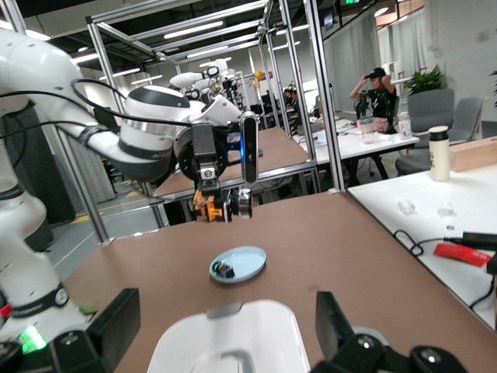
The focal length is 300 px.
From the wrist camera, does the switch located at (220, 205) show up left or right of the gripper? That's left.
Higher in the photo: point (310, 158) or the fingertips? In the photo, point (310, 158) appears higher than the fingertips.
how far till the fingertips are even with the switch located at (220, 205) Roughly 30.8 centimeters ahead of the tips.
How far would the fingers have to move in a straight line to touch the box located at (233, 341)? My estimate: 35.3 centimeters.
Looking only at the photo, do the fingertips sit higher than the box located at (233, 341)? Yes.
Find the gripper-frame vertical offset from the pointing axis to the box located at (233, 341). Shift 21.4 centimeters down.
